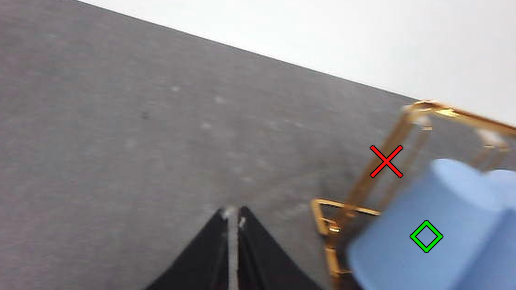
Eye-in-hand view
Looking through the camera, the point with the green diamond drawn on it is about 0.309 m away.
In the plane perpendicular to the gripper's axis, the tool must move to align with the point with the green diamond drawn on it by 0.140 m to the right and 0.117 m down.
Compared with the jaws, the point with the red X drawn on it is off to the right.
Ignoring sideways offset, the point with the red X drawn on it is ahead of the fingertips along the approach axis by 0.228 m.
